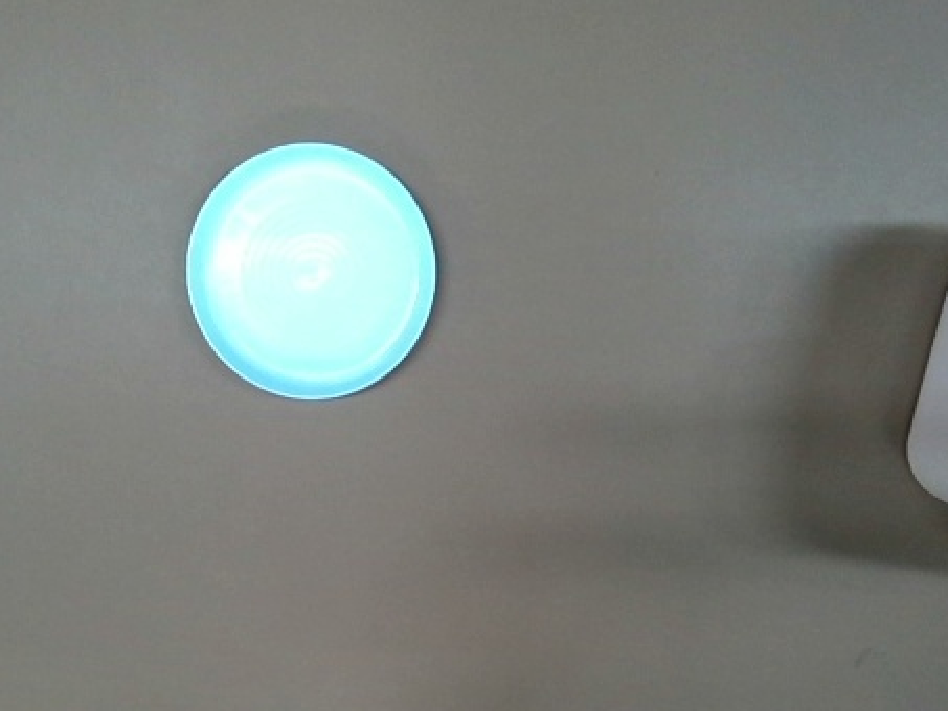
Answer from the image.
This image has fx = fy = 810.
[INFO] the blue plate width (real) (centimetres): 18.4
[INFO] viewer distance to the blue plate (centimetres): 60.6
